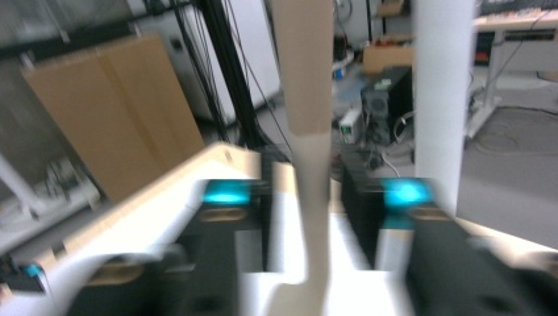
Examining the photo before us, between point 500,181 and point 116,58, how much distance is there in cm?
215.6

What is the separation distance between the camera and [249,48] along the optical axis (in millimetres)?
2425

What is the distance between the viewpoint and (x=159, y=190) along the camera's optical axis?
0.691 m

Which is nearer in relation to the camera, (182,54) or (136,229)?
(136,229)

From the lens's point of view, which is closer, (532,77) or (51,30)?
(51,30)

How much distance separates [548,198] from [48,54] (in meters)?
2.615

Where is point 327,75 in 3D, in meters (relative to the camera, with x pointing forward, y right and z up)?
(0.087, 0.015, 0.025)

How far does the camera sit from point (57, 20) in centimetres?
182.1

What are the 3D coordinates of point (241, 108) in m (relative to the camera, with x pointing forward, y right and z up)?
(1.583, -0.206, 0.270)

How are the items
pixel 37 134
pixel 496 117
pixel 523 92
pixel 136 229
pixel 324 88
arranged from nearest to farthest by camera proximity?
1. pixel 324 88
2. pixel 136 229
3. pixel 496 117
4. pixel 523 92
5. pixel 37 134

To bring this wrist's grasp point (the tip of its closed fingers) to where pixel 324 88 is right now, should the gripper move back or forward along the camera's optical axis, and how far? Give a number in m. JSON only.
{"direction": "back", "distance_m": 0.024}

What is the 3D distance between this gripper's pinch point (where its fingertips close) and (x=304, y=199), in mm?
11

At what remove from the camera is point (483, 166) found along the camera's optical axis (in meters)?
1.397

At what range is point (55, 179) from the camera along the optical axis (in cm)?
203.4

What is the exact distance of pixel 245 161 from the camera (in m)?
0.703

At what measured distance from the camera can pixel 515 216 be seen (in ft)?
3.730

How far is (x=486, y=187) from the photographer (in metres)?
1.289

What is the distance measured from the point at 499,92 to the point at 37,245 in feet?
10.306

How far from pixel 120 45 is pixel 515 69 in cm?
224.9

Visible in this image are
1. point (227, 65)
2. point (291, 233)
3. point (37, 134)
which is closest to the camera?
point (291, 233)

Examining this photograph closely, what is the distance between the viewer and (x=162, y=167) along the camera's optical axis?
2.064 m

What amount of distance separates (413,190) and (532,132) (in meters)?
1.962

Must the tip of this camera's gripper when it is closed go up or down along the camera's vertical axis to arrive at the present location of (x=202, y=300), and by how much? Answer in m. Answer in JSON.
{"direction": "down", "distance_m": 0.017}

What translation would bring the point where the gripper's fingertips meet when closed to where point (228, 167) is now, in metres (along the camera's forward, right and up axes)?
(0.581, -0.131, -0.018)

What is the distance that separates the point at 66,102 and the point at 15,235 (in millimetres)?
907

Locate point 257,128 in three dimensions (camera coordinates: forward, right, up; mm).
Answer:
(1658, -124, 169)

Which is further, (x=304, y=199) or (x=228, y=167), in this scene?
(x=228, y=167)
